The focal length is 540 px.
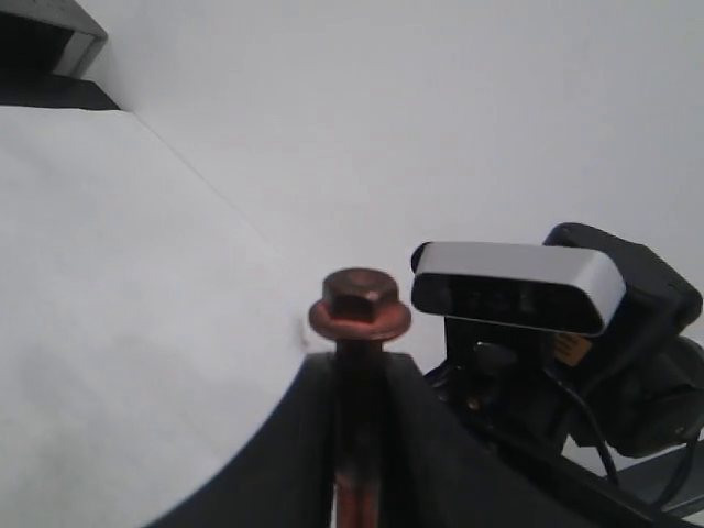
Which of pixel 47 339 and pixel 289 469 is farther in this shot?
pixel 47 339

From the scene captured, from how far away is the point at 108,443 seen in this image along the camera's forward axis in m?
0.390

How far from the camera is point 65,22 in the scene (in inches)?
26.92

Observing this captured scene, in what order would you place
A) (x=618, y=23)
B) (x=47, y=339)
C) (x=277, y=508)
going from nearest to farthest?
(x=277, y=508), (x=47, y=339), (x=618, y=23)

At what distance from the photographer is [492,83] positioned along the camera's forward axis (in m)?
0.663

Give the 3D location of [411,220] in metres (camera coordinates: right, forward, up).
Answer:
(0.079, 0.724, 0.027)

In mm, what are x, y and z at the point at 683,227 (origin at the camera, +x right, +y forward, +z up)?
(398, 660, 16)

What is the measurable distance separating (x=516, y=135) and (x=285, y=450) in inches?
25.61

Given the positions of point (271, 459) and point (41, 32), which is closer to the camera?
point (271, 459)

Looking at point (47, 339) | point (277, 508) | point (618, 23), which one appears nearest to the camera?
point (277, 508)

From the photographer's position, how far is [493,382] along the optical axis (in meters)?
0.237

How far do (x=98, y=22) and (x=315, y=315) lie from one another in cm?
79.2

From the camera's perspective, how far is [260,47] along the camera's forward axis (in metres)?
0.709

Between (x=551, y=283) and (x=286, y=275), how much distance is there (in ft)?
1.837

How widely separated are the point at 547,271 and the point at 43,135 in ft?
1.861

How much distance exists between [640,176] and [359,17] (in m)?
0.391

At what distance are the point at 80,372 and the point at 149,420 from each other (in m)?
0.064

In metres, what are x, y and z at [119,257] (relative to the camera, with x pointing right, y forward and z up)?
(-0.228, 0.533, -0.017)

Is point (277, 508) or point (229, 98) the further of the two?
point (229, 98)

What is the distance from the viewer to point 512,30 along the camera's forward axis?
0.645 metres

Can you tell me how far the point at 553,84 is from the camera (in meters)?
0.650

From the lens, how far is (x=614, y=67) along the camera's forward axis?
633 millimetres

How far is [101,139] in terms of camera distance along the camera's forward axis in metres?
0.668
